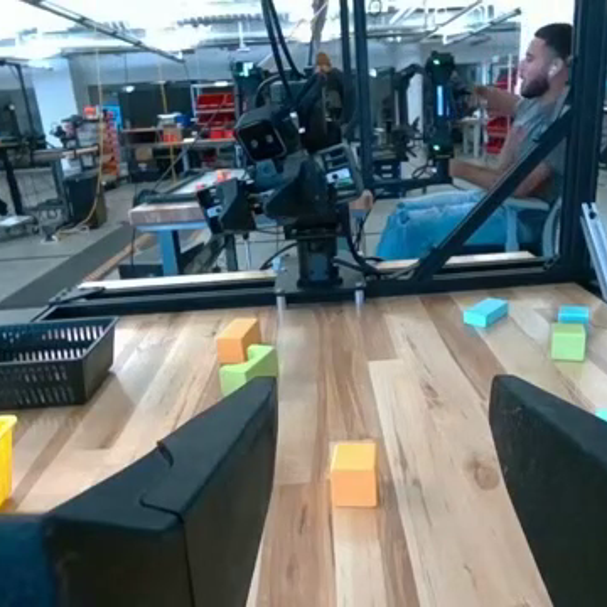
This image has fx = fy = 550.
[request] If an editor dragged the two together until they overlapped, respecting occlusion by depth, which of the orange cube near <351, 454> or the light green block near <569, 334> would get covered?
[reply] the light green block
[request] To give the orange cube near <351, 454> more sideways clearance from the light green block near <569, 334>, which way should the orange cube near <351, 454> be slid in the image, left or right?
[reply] left
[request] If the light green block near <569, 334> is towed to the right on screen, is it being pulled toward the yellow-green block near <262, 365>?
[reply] no
